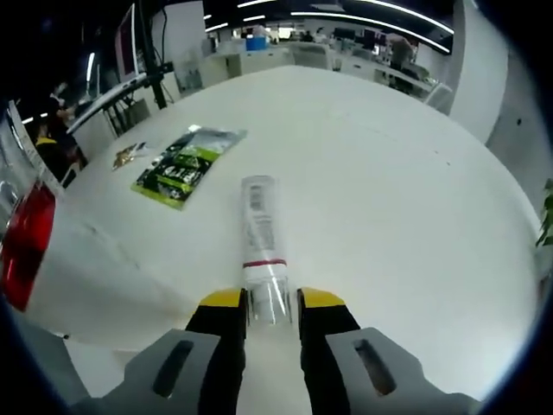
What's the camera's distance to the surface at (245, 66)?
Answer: About 2052 millimeters.
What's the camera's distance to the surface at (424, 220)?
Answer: About 153 millimeters.
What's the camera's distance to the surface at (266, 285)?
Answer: About 107 millimeters.
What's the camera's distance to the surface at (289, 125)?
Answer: About 274 millimeters.
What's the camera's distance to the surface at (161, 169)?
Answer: About 219 millimeters.
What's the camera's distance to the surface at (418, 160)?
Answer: About 221 millimeters.
